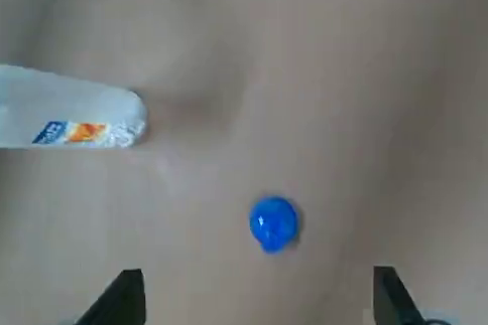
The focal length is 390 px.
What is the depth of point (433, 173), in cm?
47.3
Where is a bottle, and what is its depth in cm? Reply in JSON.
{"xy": [14, 107], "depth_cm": 38.7}
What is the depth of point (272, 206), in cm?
51.4
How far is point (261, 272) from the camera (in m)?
0.529
